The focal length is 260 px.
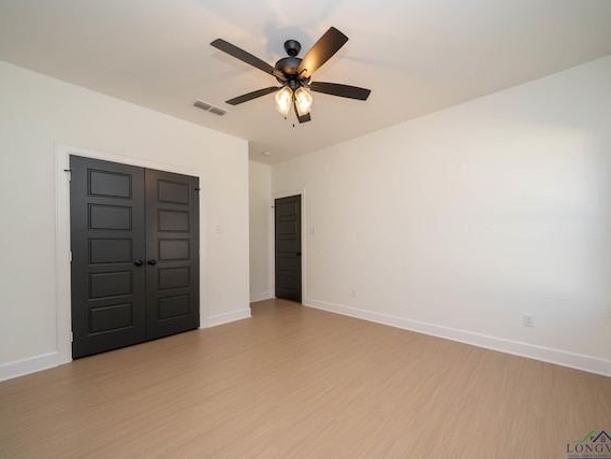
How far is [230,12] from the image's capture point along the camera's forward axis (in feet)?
6.22

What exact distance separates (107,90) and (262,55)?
189 cm

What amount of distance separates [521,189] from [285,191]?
381cm

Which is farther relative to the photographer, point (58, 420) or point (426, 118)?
point (426, 118)

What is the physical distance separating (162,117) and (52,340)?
2803 millimetres

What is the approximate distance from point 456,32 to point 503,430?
294 cm

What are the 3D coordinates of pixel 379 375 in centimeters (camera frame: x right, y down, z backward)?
(69, 137, -252)

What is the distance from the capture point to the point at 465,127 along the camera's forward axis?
3317mm

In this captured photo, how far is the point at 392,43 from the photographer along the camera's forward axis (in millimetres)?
2241

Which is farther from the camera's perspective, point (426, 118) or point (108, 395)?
point (426, 118)

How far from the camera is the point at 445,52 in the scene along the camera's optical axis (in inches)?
93.8

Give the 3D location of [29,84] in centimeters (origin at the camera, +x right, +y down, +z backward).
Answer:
(-272, -142, -250)

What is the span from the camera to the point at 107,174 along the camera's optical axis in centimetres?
297

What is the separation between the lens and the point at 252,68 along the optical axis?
2469mm

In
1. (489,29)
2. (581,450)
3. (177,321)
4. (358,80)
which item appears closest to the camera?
(581,450)

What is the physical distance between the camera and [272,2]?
1.83m

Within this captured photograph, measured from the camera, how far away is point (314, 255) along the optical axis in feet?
16.5

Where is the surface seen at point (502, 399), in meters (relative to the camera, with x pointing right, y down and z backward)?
(1.56, 1.35, -2.17)

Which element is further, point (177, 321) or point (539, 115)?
point (177, 321)

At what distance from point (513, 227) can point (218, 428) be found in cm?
341

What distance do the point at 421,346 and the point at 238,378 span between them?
2.13 m

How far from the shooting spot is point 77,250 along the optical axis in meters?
2.75

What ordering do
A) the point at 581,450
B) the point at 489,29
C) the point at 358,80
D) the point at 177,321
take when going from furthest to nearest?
the point at 177,321 → the point at 358,80 → the point at 489,29 → the point at 581,450
